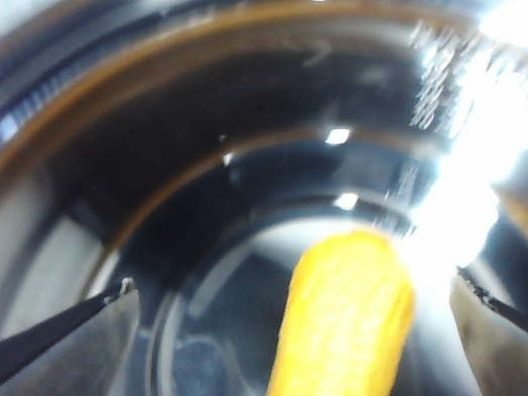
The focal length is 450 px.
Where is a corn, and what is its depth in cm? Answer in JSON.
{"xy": [340, 328], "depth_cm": 12.7}
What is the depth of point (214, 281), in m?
0.200
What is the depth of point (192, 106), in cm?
16.5
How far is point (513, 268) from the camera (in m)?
0.172
